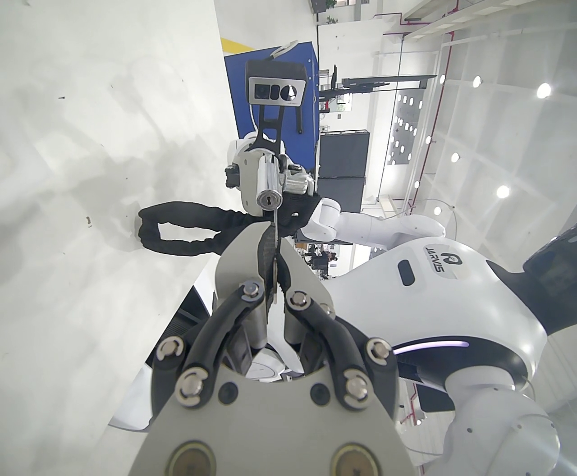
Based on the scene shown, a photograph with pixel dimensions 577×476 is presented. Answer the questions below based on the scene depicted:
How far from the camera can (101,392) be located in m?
0.237

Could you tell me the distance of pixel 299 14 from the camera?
13.788 ft

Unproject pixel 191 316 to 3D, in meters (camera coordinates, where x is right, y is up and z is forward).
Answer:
(-0.327, -0.289, 0.826)

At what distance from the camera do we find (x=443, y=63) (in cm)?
522.2

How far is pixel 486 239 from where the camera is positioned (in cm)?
433.3

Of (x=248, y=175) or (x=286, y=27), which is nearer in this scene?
(x=248, y=175)

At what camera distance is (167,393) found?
0.062 metres

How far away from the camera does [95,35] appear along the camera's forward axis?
0.216m

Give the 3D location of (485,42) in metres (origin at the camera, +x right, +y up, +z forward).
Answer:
(4.365, 4.146, 3.862)

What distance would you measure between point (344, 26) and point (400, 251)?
300.12 inches

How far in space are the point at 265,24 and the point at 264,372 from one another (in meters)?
3.679

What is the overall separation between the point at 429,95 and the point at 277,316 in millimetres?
7508

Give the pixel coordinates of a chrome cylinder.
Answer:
[268,189]

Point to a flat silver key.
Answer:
[276,227]

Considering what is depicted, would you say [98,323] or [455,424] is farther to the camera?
[455,424]

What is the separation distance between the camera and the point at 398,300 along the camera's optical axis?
0.384 meters

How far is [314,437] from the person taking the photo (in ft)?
0.159

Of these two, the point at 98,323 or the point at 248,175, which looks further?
the point at 98,323

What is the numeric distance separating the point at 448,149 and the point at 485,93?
1.416m
